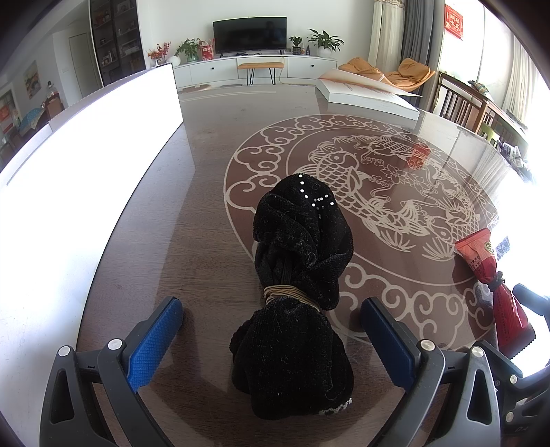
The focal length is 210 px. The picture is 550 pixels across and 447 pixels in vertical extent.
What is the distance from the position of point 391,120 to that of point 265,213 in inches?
13.68

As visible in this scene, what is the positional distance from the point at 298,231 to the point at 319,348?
0.048m

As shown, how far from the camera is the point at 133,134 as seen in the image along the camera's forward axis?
17.2 cm

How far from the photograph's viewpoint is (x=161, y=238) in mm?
141

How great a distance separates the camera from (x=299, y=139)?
0.758 ft

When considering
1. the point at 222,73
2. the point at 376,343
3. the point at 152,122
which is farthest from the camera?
the point at 222,73

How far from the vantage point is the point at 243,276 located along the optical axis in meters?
0.124

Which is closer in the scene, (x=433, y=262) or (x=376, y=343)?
(x=376, y=343)

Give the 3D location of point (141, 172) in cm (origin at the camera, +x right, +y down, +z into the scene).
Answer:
(-14.2, -5.7, 19.2)

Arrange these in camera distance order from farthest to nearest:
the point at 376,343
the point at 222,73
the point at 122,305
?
1. the point at 222,73
2. the point at 122,305
3. the point at 376,343

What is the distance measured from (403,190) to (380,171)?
0.031m

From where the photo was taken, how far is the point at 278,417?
0.170ft

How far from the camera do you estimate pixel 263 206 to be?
96 millimetres

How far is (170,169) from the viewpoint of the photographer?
197 millimetres

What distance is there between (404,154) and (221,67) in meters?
2.682

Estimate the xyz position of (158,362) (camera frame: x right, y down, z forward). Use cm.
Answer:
(-5.2, 6.1, 6.9)

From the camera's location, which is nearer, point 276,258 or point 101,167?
point 276,258

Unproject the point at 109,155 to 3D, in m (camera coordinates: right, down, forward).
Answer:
(-0.145, -0.064, 0.140)

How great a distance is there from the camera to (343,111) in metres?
0.309

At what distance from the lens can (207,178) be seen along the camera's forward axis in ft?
0.605

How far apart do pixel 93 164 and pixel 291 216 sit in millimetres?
162

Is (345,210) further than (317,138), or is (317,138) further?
(317,138)

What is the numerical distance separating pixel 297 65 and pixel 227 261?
9.027ft
